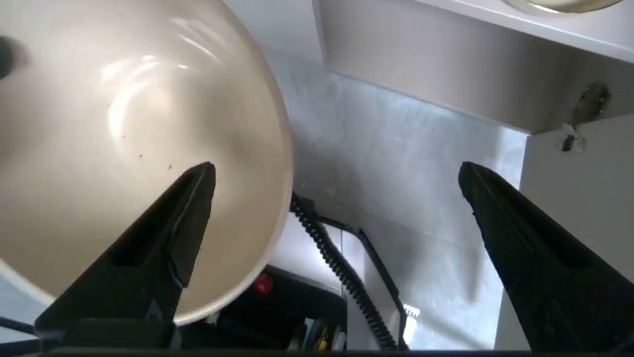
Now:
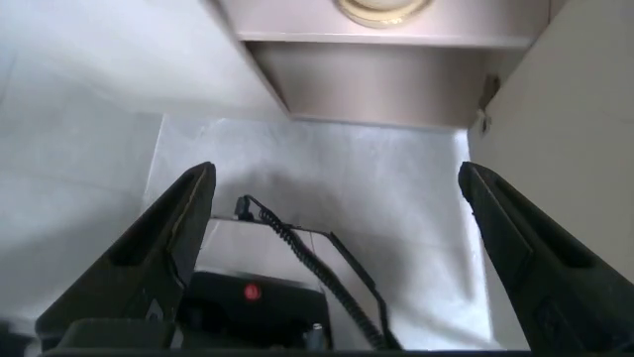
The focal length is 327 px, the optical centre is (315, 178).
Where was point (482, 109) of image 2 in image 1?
[573, 125]
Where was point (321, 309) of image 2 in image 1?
[337, 314]
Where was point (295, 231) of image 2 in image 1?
[323, 226]
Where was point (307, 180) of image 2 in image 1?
[326, 145]
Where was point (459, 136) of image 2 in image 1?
[508, 131]
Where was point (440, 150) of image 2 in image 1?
[482, 141]
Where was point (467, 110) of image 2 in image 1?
[535, 114]
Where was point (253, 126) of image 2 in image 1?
[271, 65]
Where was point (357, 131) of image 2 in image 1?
[394, 99]
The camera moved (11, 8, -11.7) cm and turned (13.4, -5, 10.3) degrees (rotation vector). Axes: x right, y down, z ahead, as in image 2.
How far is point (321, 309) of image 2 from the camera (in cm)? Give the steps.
In image 1: (337, 314)
Lens distortion: small
Corrected for the turn = (337, 314) rotated by (-13.4, 5, -10.3) degrees = (406, 408)
Disparity in y = 408 - 309 = 99 px
Pixels from centre = 408 - 178 = 230 px
Depth = (focal length * move down - pixels from centre * move ahead) / disparity = (327 * 8 - 230 * (-11.7)) / 99 = (2616 - (-2691)) / 99 = 5307 / 99 = 53.6 cm
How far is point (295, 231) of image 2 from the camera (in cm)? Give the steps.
In image 1: (323, 226)
Lens distortion: small
Corrected for the turn = (323, 226) rotated by (-13.4, 5, -10.3) degrees = (369, 304)
Disparity in x = 369 - 295 = 74 px
Pixels from centre = 369 - 315 = 54 px
Depth = (focal length * move right - pixels from centre * move ahead) / disparity = (327 * 11 - 54 * (-11.7)) / 74 = (3597 - (-631.8)) / 74 = 4228.8 / 74 = 57.1 cm
